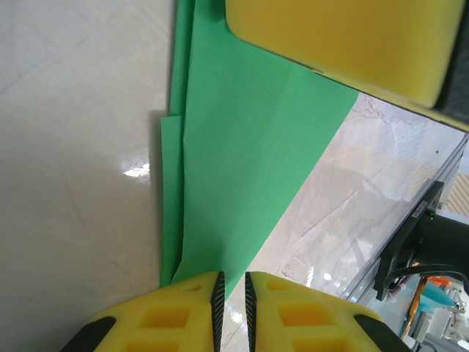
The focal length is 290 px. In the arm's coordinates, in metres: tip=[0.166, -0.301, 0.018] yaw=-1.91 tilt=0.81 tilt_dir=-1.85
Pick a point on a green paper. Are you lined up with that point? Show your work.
Green paper: pixel (262, 119)
Where the gripper would land if lowered vertically: (222, 278)
Offset right in the image ≈ 0.017 m
Offset up in the image ≈ 0.052 m
Image right, in the arm's axes = (cos(yaw), sin(yaw)) = (cos(-1.91), sin(-1.91)) = (-0.333, -0.943)
Image up, in the arm's axes = (-sin(yaw), cos(yaw)) = (0.943, -0.333)
Move = offset right × image right + offset up × image up = 0.017 × (-0.333, -0.943) + 0.052 × (0.943, -0.333) = (0.043, -0.033) m
Target = tip + move = (0.166, -0.301) + (0.043, -0.033) = (0.209, -0.334) m
Length of the move = √(0.043² + (-0.033)²) = 0.054 m
Lined up (within 0.02 m)? 0.054 ≥ 0.02, so no
